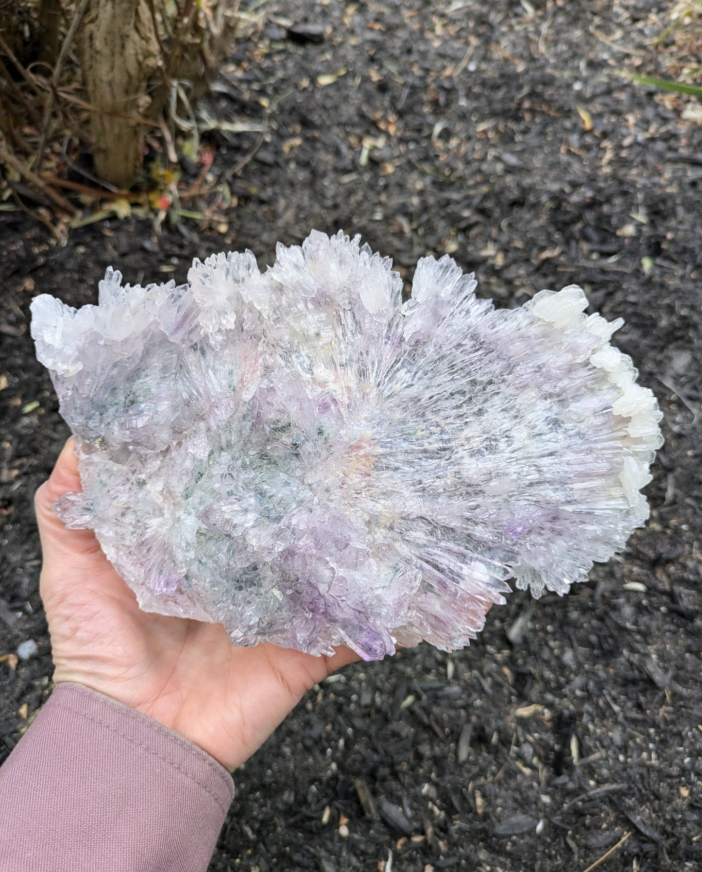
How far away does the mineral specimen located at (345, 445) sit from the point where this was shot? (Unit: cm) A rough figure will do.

35

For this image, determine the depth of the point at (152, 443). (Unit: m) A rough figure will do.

0.36

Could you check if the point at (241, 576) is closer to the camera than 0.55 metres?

Yes.

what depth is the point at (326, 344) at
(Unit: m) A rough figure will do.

0.36

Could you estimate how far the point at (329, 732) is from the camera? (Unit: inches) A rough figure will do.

17

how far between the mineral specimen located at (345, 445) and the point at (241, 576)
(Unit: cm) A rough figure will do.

5

